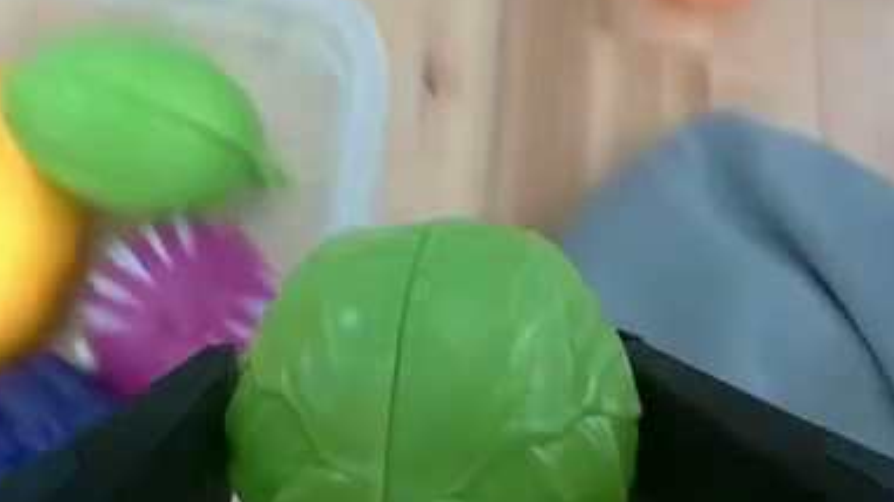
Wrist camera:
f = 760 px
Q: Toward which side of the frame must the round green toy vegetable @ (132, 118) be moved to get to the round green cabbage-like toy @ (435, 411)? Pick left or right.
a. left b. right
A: b
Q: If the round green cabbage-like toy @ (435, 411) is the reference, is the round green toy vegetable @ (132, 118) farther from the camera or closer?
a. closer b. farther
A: b
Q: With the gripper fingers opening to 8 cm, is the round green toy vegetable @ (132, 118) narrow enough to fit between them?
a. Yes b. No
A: a
